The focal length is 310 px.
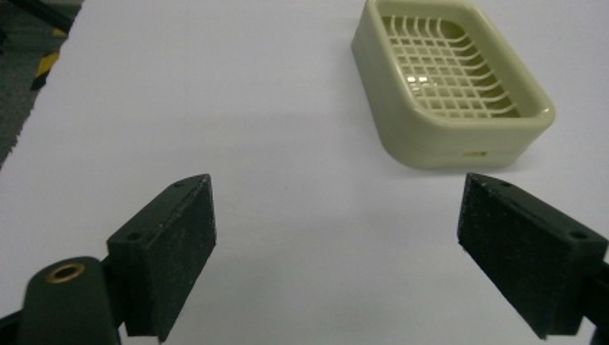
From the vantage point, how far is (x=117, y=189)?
0.474ft

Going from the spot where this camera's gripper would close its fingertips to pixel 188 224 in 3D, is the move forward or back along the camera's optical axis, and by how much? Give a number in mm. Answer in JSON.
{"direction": "back", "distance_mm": 34}

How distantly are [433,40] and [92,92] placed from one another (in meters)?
0.217

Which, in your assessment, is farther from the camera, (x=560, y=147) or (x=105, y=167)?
(x=560, y=147)

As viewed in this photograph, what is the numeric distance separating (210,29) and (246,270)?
170mm

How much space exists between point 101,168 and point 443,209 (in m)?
0.170

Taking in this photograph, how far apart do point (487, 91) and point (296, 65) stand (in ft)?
0.399

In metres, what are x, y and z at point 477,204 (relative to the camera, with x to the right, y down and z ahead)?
(0.049, 0.009, 0.087)

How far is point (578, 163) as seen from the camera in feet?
0.608

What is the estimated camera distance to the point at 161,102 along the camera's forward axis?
17.6cm

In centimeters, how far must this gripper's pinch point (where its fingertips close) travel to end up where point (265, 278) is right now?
4.8

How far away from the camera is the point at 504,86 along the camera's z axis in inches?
7.37

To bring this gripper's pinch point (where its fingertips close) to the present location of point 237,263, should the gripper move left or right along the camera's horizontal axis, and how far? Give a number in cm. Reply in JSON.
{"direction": "left", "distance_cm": 3.8}

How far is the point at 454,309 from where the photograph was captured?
5.16 inches

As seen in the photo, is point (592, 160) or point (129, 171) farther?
point (592, 160)

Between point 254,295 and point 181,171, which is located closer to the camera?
point 254,295

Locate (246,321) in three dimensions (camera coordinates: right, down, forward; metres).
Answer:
(-0.023, 0.058, 0.121)

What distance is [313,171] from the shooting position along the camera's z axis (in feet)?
0.531

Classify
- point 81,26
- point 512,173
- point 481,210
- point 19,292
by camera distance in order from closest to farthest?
point 481,210 < point 19,292 < point 512,173 < point 81,26

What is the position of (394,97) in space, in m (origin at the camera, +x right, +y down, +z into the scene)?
(0.047, -0.040, 0.164)

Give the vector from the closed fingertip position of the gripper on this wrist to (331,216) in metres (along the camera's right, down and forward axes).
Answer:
(0.003, 0.013, 0.036)

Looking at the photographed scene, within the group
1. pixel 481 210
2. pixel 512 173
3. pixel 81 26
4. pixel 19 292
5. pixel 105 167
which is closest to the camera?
pixel 481 210

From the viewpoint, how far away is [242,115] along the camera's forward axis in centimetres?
17.7

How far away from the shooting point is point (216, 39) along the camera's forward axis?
212mm

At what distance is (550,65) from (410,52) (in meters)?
0.126

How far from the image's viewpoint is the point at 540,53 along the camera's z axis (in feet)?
0.808

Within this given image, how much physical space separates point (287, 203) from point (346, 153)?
0.045 meters
